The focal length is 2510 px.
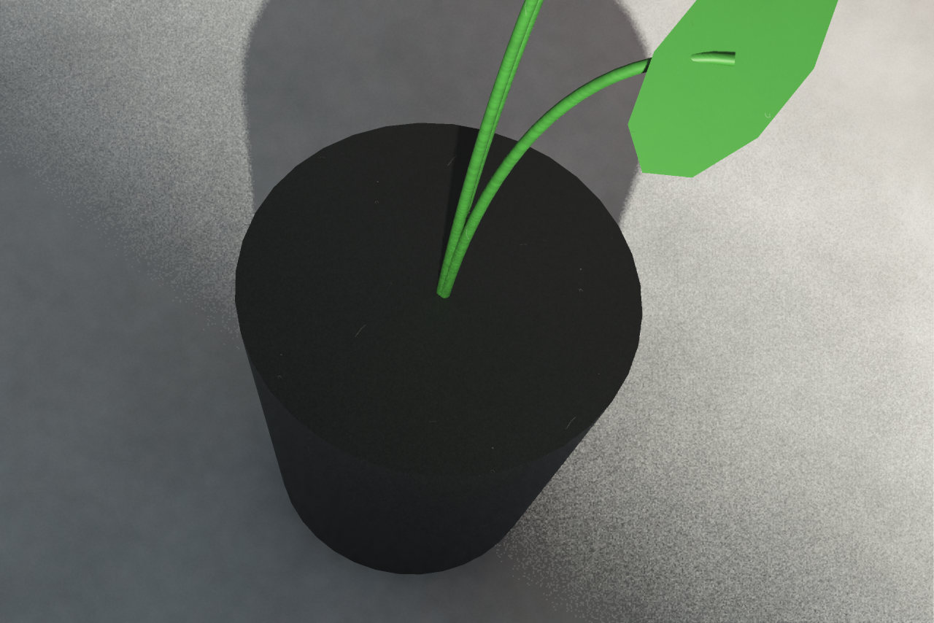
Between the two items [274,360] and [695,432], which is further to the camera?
[695,432]

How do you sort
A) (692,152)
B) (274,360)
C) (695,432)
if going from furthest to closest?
(695,432) > (274,360) > (692,152)

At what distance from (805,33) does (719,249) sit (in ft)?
1.01

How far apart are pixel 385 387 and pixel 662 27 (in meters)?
0.32

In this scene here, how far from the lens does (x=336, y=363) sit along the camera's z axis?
2.824 feet

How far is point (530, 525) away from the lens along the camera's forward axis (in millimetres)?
982

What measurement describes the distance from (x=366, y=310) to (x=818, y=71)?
0.32 m

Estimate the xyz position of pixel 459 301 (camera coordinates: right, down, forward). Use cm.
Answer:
(-0.3, -0.3, 87.9)

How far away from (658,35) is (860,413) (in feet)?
0.66

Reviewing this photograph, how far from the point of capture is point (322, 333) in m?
0.87

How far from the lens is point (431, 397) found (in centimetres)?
85.8

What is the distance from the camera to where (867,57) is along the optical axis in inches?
43.90

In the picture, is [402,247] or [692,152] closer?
[692,152]

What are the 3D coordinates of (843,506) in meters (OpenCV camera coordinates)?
(0.150, 0.078, 1.001)

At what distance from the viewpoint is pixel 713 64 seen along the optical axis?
2.462ft

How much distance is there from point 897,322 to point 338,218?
277 millimetres

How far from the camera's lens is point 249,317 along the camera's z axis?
86.6 cm

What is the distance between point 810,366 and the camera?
3.386 ft

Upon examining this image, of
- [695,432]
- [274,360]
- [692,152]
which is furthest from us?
[695,432]

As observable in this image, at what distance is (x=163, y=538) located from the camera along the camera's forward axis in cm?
96.2

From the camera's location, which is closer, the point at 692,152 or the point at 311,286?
the point at 692,152

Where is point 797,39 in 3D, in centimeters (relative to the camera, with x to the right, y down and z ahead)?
(9.9, -8.2, 75.3)

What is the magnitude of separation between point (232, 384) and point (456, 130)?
0.15 metres
